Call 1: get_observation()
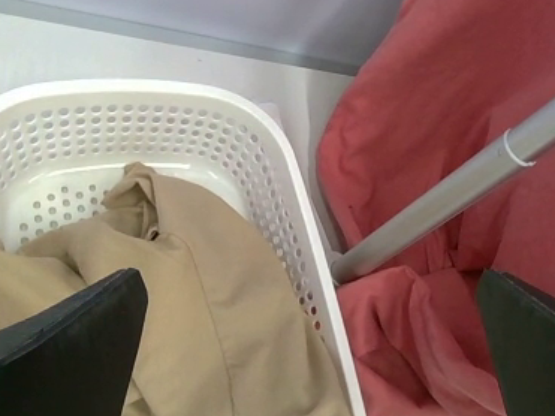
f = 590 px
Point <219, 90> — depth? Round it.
18 in
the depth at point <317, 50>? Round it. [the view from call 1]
25 in
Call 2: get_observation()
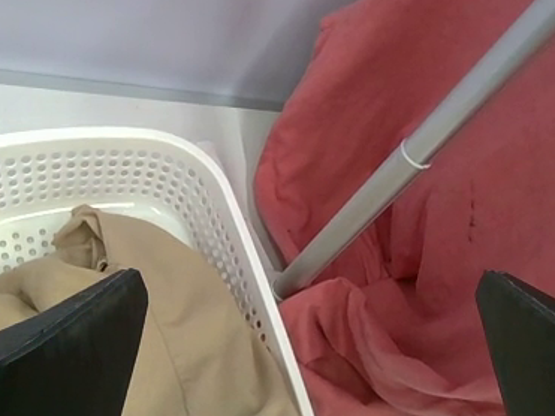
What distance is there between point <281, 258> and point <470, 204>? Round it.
9 in
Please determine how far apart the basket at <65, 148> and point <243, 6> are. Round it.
9 in
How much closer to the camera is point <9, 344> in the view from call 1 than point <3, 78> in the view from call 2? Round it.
19 in
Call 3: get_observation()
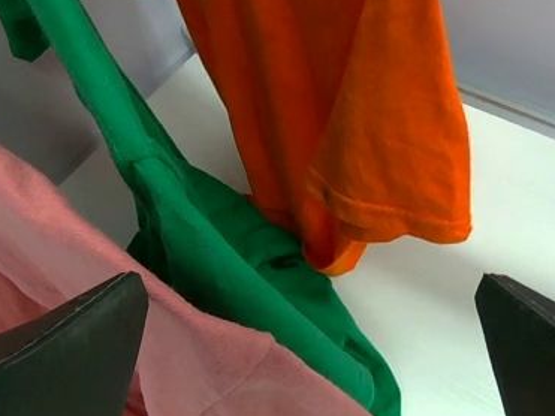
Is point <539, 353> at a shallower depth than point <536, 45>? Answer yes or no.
yes
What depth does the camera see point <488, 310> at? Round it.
6 in
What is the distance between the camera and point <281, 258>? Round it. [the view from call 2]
23 in
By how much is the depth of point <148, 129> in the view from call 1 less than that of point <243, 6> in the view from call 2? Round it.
4 in
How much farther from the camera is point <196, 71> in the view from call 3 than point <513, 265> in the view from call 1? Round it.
14 in
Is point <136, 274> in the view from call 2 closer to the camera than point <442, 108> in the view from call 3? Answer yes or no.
yes
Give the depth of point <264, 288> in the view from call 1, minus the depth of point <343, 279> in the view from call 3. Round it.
-6 in
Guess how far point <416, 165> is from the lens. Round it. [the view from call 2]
14 in
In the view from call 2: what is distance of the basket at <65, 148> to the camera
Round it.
19 in
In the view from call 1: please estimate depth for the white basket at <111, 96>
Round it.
17 in
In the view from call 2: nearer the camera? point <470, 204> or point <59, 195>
point <470, 204>
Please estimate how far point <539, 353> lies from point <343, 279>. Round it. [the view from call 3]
19 in
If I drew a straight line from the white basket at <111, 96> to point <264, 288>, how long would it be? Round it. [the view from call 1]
7 in
